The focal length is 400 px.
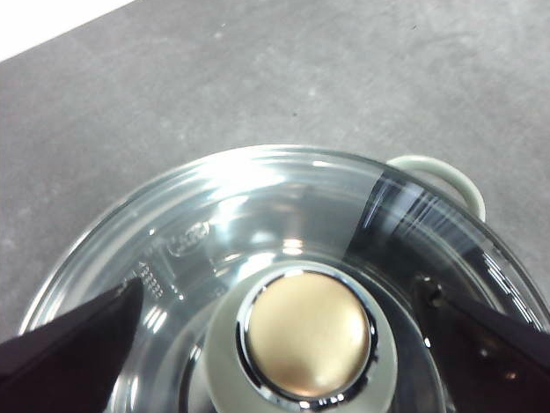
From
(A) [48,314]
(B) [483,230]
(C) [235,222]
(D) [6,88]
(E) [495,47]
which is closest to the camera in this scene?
(A) [48,314]

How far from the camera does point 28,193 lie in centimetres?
38.6

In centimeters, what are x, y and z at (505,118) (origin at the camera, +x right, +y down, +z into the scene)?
(25.5, -9.7, 44.2)

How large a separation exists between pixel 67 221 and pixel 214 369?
0.930 ft

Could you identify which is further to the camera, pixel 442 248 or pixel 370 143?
pixel 370 143

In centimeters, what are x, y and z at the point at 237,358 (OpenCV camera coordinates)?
(-1.2, 4.9, 13.0)

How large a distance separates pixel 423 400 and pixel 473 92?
359mm

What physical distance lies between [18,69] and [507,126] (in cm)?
56.4

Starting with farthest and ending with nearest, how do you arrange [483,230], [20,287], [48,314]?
[20,287] > [483,230] > [48,314]

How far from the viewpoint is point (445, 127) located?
434 mm

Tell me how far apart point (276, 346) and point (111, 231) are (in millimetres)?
124

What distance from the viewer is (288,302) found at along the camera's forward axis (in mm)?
136

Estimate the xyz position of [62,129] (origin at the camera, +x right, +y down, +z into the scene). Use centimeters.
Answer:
(-22.5, -8.1, 42.8)

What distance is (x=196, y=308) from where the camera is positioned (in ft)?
0.898

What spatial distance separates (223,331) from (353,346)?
0.049 metres

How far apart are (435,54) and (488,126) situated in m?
0.124

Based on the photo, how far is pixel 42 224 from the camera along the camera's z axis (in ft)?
1.211

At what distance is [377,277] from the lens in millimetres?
276

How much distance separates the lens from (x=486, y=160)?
411 millimetres

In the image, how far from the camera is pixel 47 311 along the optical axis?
19.0cm

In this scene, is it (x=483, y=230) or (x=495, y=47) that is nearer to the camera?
(x=483, y=230)

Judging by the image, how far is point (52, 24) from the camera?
502 mm

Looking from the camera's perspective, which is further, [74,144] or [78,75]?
[78,75]
